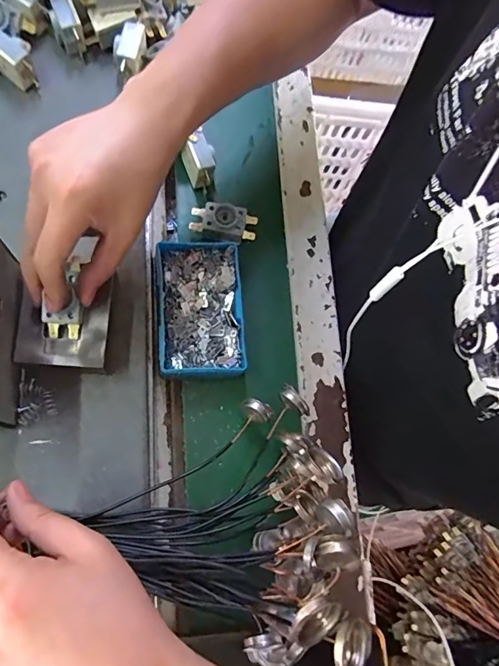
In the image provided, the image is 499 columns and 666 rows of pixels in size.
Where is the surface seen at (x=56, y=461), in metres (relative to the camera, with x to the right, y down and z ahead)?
(-0.145, 0.097, 0.295)

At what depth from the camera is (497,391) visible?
10.20 inches

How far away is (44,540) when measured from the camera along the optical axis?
0.662 ft

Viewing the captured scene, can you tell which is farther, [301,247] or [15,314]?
[301,247]

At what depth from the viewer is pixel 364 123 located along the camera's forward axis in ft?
2.25

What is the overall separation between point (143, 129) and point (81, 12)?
229 millimetres

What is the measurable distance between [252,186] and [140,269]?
0.15 m

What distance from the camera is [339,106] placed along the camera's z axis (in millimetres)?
655

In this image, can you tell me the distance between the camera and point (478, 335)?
0.886 ft

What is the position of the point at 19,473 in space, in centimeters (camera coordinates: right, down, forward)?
(-17.0, 10.4, 28.7)

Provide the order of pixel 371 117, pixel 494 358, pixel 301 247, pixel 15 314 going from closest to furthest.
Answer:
1. pixel 494 358
2. pixel 15 314
3. pixel 301 247
4. pixel 371 117

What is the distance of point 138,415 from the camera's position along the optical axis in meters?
0.32

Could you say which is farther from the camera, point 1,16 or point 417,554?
point 417,554

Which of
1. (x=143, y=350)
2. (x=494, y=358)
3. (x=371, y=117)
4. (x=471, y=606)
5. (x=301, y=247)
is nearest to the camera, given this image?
(x=494, y=358)

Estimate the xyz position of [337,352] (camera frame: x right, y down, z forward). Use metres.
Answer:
(0.074, 0.021, 0.392)

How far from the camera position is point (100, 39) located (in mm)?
397

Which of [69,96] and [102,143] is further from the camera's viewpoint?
[69,96]

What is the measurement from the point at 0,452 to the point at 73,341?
0.10m

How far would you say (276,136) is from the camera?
452mm

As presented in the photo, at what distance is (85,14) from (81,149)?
23.6 centimetres

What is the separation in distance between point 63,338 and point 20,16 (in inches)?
11.42

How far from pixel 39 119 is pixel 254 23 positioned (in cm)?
20.3

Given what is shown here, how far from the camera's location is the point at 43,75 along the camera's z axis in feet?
1.28
